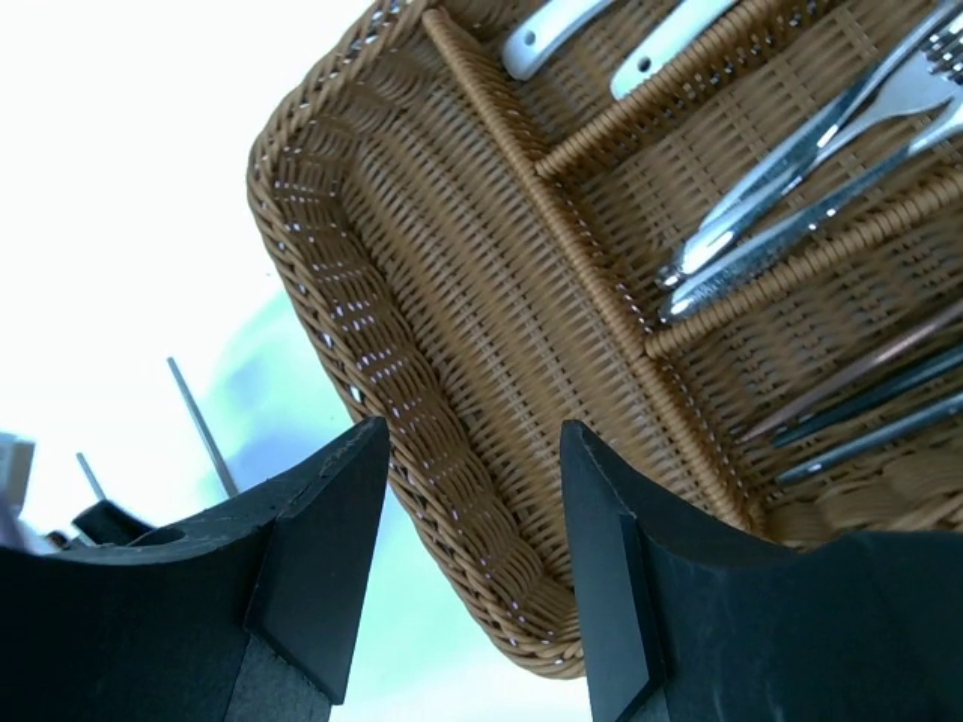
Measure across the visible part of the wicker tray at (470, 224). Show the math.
Actual size ≈ 25.2 cm
Edge pixels: (310, 338), (885, 338)
Size in pixels = 885 - 310 = 575 px
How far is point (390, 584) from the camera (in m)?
0.357
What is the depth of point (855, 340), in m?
0.244
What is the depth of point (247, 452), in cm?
39.1
